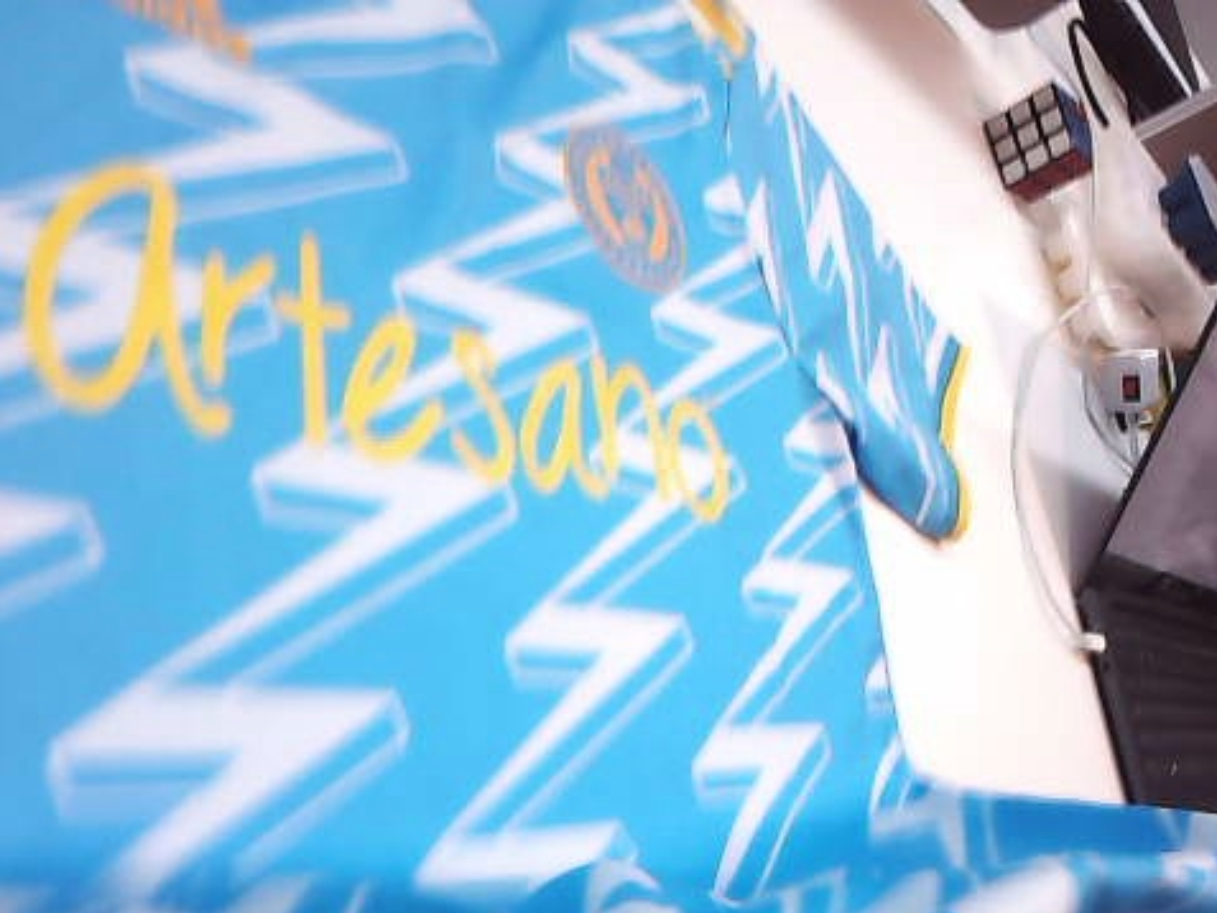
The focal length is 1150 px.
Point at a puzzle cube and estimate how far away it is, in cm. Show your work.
Pixel: (1034, 133)
Opposite edges: (1022, 101), (1062, 186)
Span in the image = sqrt((1062 - 1022)^2 + (186 - 101)^2) = 94 px
Actual span ≈ 7.0 cm
Depth = focal length * actual span / span in the image = 1150 * 7.0 / 94 = 85.6 cm
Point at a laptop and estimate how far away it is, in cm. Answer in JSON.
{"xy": [1200, 511], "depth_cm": 81.7}
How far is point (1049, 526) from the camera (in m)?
0.775
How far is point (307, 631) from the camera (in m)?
0.309
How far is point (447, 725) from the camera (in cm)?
33.5
